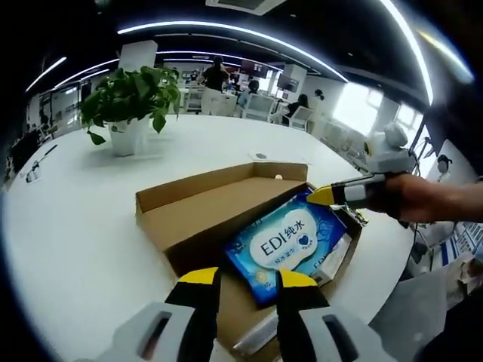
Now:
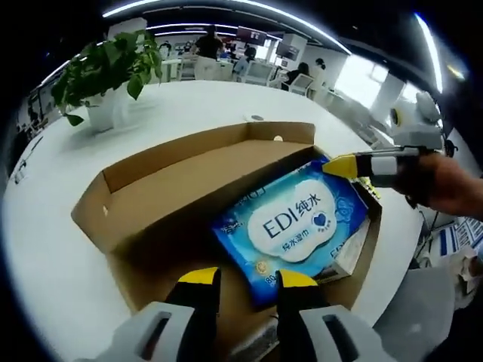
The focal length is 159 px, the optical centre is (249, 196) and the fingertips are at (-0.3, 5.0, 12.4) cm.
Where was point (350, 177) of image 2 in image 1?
[329, 204]
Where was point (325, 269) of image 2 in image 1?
[313, 276]
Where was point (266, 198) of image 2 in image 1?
[263, 227]
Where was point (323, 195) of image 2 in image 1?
[306, 221]
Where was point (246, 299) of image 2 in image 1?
[248, 301]
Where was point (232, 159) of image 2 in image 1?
[244, 194]
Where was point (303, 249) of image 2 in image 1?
[291, 262]
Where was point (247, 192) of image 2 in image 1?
[249, 223]
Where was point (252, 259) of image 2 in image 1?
[253, 271]
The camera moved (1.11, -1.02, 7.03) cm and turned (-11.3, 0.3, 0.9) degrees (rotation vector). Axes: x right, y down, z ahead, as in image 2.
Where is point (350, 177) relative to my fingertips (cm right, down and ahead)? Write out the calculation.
Match in image 1: (329, 204)
Lens distortion: too large to triangulate
Depth ≈ 15.9 cm
Right of the camera ≈ 11.9 cm
Down from the camera ≈ -2.3 cm
From the fingertips = (right, down, depth) - fingertips = (11.9, -2.3, 15.9) - (-0.3, 5.0, 12.4) = (12.2, -7.3, 3.5) cm
Between the fingers? no
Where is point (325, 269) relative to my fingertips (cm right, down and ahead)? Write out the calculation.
Match in image 1: (313, 276)
Lens distortion: significant, but it mostly cancels in the depth
With the camera's turn undone = (313, 276) rotated by (11.3, -0.3, -0.9) degrees = (308, 239)
Shift in y = 239 - 269 = -30 px
Pixels from centre = 239 - 196 = 43 px
Depth = (focal length × move down - pixels from centre × move ahead) / shift = (159 × (-1.02) - 43 × 7.03) / (-30) = (-162.18 - 302.29) / (-30) = -464.47 / (-30) = 15.5 cm
Right of the camera ≈ 8.9 cm
Down from the camera ≈ 8.4 cm
From the fingertips = (right, down, depth) - fingertips = (8.9, 8.4, 15.5) - (-0.3, 5.0, 12.4) = (9.2, 3.4, 3.1) cm
Between the fingers? no
